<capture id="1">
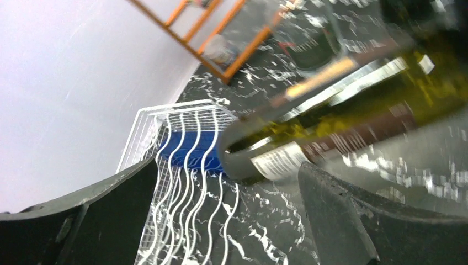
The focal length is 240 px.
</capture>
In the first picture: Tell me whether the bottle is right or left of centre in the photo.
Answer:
right
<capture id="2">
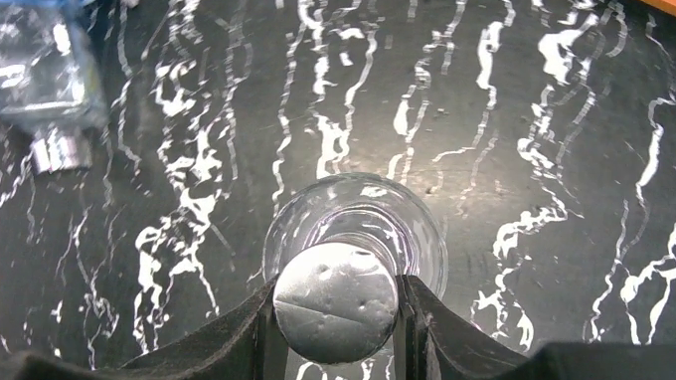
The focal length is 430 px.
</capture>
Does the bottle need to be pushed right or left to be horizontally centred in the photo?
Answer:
right
